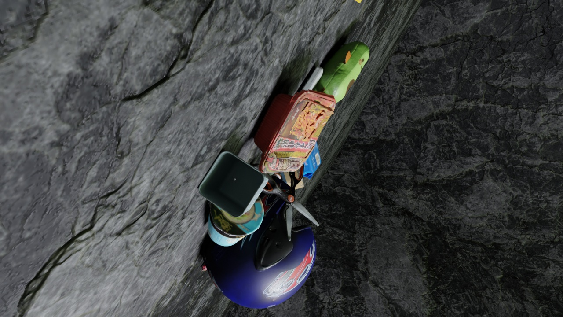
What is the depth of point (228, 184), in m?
0.691
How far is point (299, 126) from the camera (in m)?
0.789
